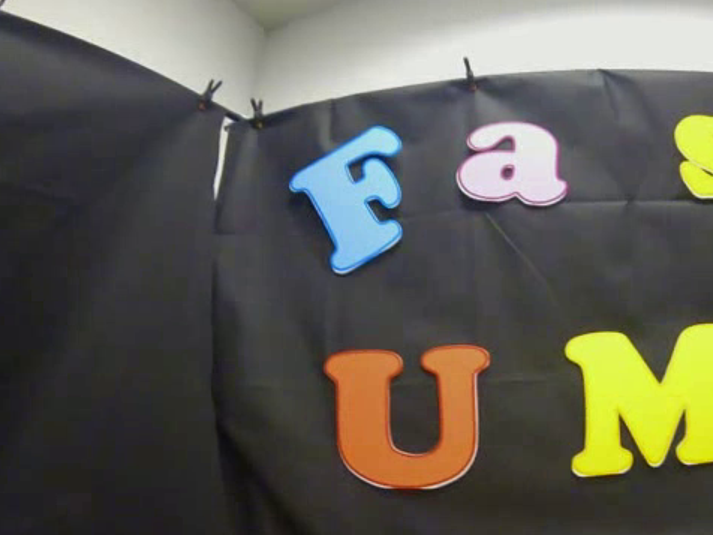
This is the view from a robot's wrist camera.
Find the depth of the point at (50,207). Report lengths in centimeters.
69.3 centimeters
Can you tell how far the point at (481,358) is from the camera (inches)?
31.6 inches
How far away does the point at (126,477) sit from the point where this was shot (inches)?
27.5 inches
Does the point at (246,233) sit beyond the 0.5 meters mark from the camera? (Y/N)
Y
